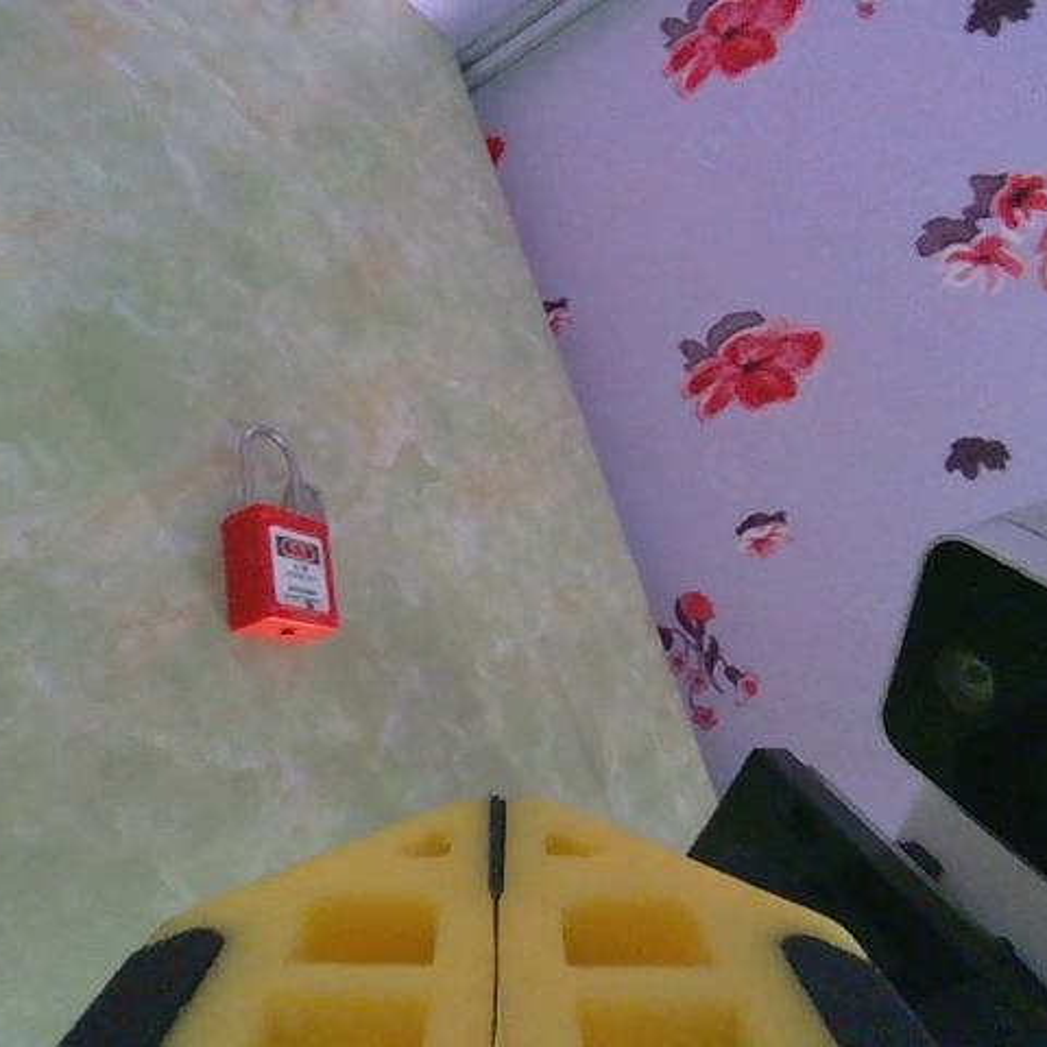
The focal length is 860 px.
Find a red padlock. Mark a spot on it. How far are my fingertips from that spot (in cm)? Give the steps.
Where the fingertips would meet: pixel (498, 791), depth ≈ 9.5 cm
Red padlock: pixel (278, 555), depth ≈ 31.5 cm
Ahead = object depth - fingertip depth = 31.5 - 9.5 = 22.0 cm
Right of the fingertips ≈ -7.8 cm
Down from the fingertips ≈ -1.8 cm
Distance = √(ahead² + right² + down²) = √(22.0² + (-7.8)² + (-1.8)²) = 23.4 cm
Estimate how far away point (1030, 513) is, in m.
0.12
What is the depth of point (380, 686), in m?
0.37
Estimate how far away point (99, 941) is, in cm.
23.1
